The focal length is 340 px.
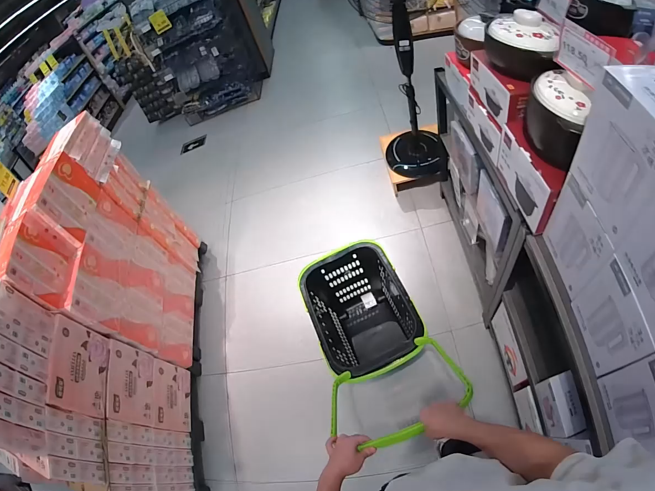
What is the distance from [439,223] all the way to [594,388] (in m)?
1.467

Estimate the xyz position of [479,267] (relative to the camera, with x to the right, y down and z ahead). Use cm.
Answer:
(74.0, 11.1, 153.9)

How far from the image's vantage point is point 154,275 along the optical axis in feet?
5.436

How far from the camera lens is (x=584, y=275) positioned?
1.809ft

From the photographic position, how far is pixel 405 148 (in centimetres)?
211.5

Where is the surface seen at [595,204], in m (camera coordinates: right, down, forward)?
(0.469, -0.074, 0.458)

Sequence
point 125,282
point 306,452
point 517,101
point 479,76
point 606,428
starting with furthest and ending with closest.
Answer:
point 306,452, point 125,282, point 479,76, point 517,101, point 606,428

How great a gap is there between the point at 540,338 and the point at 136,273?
176.5 centimetres

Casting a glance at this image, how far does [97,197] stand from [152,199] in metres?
0.468

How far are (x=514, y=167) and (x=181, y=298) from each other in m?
1.837

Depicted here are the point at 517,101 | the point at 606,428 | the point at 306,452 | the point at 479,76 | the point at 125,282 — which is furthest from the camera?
the point at 306,452

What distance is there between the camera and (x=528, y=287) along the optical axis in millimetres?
999

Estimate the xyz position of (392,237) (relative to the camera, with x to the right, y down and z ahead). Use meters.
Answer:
(0.389, -0.049, 2.004)

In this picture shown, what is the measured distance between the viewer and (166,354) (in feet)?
5.355

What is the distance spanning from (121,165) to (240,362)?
1328 millimetres

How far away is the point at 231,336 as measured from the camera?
1.982 meters

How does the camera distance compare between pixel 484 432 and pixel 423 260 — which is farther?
pixel 423 260

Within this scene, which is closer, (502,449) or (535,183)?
(502,449)

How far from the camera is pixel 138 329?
4.697 ft

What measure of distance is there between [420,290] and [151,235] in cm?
151.9

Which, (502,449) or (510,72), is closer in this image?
(502,449)

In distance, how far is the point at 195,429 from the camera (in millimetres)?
1760

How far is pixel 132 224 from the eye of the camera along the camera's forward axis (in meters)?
1.568
